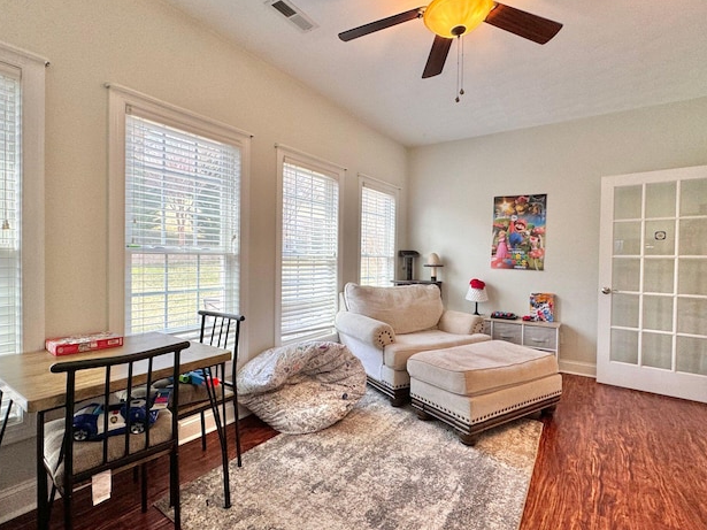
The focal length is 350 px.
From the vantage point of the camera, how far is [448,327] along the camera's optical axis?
358cm

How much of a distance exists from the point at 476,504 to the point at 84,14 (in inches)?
123

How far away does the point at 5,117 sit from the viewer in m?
1.61

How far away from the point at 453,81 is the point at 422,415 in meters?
2.68

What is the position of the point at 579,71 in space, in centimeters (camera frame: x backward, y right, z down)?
(-275, 178, -151)

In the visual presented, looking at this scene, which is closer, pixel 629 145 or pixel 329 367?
pixel 329 367

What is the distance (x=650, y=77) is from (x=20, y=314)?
4.45m

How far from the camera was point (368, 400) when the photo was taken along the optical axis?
2.94 metres

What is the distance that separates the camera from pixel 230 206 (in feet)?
8.47

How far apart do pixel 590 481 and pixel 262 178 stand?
2.86 m

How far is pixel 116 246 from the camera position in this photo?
6.46ft

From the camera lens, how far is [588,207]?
3674mm

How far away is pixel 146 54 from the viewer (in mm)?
2080

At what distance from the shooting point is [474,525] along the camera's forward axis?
5.13 ft

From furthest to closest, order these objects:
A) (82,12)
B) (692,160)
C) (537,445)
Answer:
(692,160) > (537,445) > (82,12)

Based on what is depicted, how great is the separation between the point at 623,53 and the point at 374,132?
91.9 inches

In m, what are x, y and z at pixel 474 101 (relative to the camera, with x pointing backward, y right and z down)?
(-3.33, 1.14, -1.54)

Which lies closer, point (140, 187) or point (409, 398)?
point (140, 187)

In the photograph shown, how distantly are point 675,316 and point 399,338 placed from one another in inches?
98.3

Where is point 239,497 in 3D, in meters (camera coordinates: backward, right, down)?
(-1.75, -0.56, 1.13)

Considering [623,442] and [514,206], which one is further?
[514,206]

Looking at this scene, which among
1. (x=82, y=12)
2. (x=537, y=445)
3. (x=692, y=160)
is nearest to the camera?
(x=82, y=12)

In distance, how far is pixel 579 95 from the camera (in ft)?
10.4
